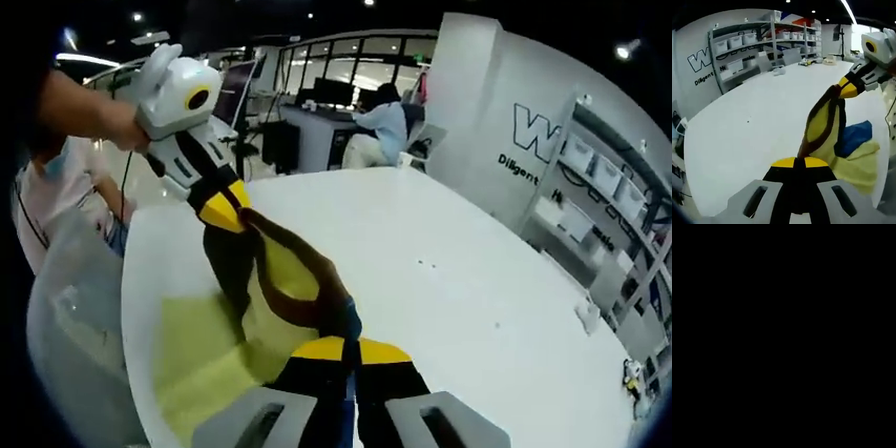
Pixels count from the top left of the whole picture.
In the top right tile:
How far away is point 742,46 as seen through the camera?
157.0 cm

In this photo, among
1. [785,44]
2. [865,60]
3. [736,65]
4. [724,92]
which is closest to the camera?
[865,60]

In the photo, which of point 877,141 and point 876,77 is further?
point 877,141

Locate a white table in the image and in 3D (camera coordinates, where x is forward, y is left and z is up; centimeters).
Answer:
[752, 121], at (44.5, 15.0, -4.4)

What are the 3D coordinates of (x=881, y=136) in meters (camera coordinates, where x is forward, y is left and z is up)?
(0.235, -0.375, -0.102)

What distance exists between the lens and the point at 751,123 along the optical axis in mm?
433

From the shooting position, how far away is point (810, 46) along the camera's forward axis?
3.560 metres

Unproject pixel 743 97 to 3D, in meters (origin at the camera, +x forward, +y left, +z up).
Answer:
(0.668, 0.296, 0.100)

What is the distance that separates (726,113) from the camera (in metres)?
0.536

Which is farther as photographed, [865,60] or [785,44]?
[785,44]

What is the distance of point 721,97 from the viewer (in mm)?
776

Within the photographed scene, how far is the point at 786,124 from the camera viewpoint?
0.396 metres

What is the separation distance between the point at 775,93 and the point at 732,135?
373 mm

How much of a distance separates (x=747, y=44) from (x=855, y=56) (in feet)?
11.019

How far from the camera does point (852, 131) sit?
29.7 cm

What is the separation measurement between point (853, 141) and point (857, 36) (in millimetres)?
5721

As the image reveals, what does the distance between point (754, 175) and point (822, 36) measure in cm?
586.0

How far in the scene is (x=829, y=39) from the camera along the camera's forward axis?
3.661m
